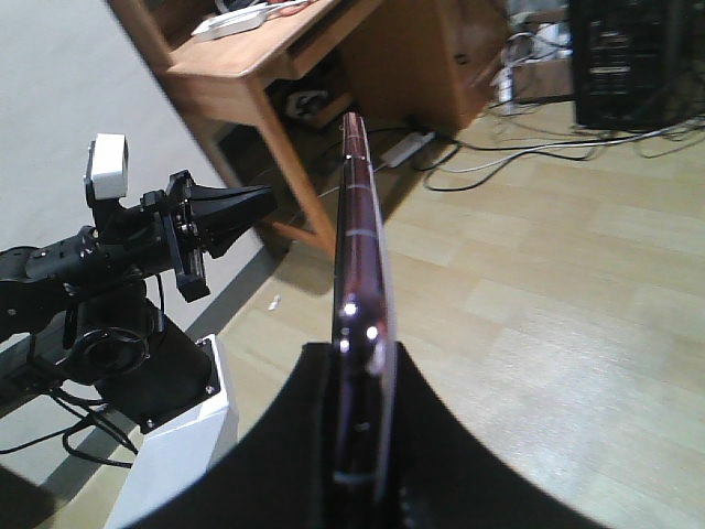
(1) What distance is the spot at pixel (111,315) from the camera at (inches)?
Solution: Around 18.1 in.
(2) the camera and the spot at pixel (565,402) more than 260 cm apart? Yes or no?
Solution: No.
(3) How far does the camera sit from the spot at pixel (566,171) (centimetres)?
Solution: Around 171.5 cm.
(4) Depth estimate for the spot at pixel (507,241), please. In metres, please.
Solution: Around 1.610 m.
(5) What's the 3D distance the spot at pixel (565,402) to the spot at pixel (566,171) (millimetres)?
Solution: Around 784 mm.
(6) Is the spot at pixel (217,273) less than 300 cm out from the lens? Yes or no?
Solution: Yes.
